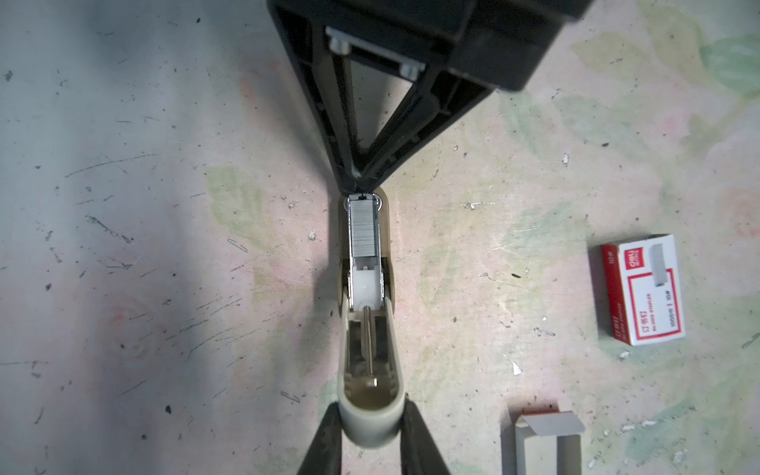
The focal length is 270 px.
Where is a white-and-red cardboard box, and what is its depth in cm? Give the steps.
Pixel: (639, 263)
Endpoints: (637, 240), (651, 343)
Apparent size = √((651 − 637)² + (343 − 240)²) = 104 px
Real size ≈ 5.1 cm
Depth = focal length × real size ÷ apparent size = 270 × 5.1 ÷ 104 = 13.2 cm
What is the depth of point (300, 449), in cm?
15.5
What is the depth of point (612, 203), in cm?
15.1
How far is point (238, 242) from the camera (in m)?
0.149
